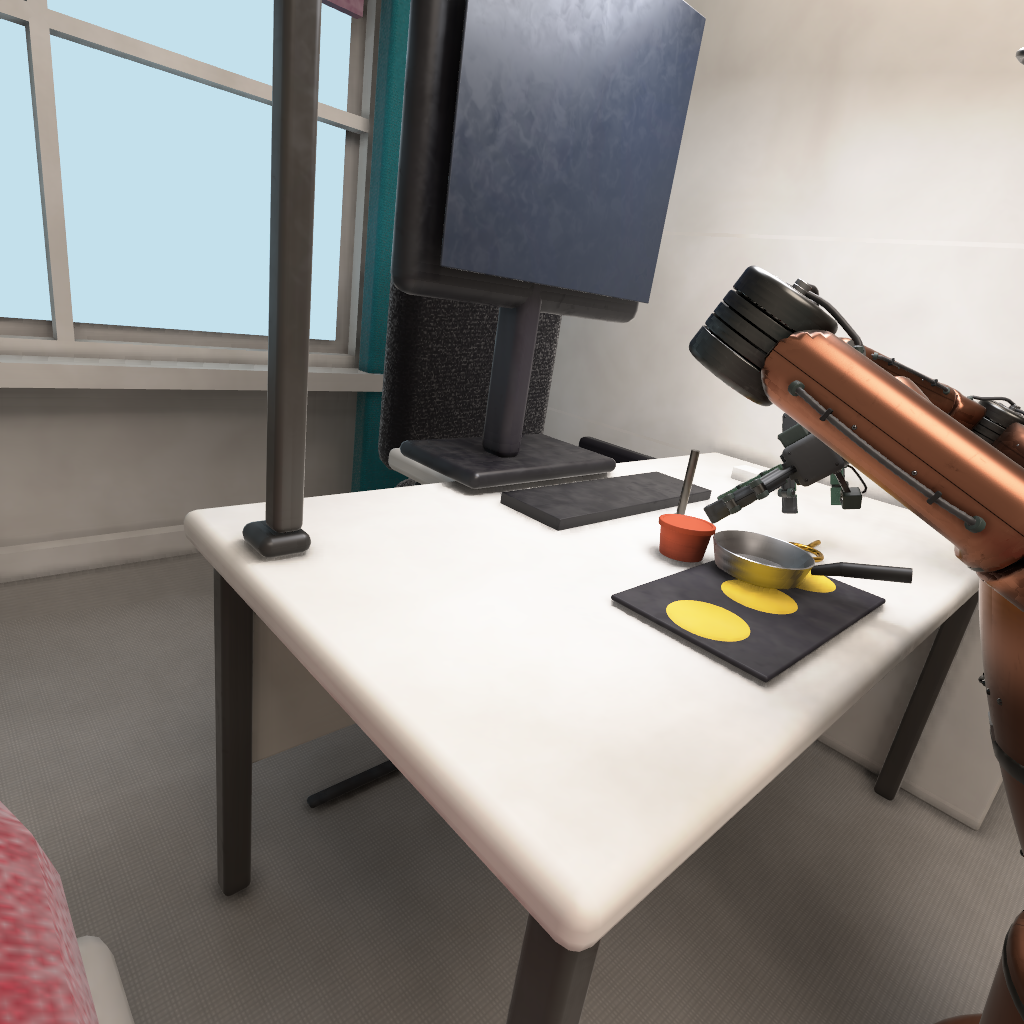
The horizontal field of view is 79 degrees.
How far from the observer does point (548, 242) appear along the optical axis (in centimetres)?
112.5

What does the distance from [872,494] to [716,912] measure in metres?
1.085

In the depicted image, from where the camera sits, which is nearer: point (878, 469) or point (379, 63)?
point (878, 469)

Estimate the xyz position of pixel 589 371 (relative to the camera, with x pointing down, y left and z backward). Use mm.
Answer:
(-516, -284, -2289)

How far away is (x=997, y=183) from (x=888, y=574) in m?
1.116

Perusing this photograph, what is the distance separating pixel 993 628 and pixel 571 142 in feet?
3.169

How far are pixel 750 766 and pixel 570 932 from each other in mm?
236

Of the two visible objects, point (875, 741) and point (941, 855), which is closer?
point (941, 855)

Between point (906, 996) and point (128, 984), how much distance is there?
4.416 ft

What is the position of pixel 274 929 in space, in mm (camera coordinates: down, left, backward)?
(734, 417, -1096)

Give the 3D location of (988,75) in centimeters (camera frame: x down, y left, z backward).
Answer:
(-96.5, -105.4, -137.9)

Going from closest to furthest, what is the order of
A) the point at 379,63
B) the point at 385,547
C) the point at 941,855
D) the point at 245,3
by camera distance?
the point at 385,547 → the point at 941,855 → the point at 245,3 → the point at 379,63

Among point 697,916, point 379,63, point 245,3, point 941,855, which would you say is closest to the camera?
point 697,916

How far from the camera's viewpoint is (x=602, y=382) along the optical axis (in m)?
2.252

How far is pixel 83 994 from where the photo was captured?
0.467 metres

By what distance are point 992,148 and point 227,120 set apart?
87.00 inches

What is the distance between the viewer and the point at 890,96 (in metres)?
1.515

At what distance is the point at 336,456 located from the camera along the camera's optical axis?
9.264 feet

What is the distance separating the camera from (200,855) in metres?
1.210

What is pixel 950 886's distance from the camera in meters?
1.401

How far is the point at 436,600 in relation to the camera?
0.760m

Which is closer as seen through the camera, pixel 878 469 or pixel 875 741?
pixel 878 469

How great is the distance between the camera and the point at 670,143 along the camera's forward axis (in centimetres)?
125.4
